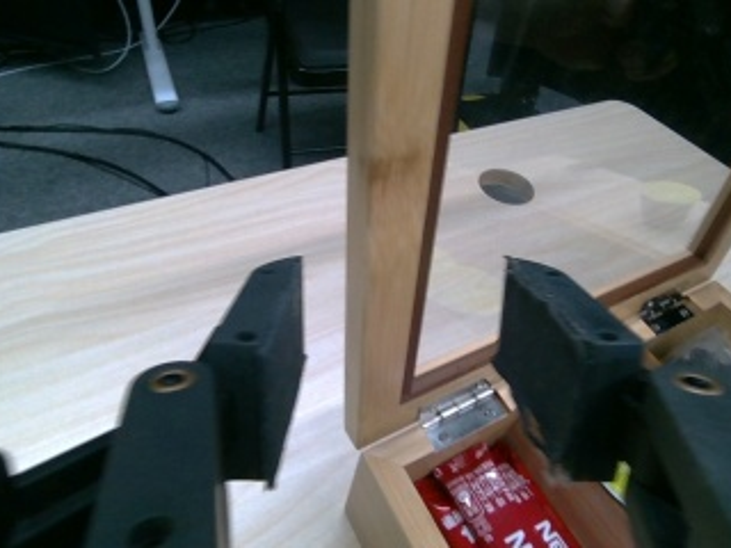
1. Suppose you list the objects from nearest to farthest relative to the camera. Is the lid listed later than the hinge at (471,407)? Return JSON.
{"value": "no"}
2. If your eyes travel down the frame, which of the hinge or the lid is the final one they meet? Return JSON.
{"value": "the hinge"}
3. If a photographer sorted just the hinge and the lid into near and far layers, would the hinge go in the foreground or the background? Return JSON.
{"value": "the background"}
4. With y growing downward, would a filter keeping objects whose y is greater than the y of the lid keep the hinge? Return JSON.
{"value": "yes"}
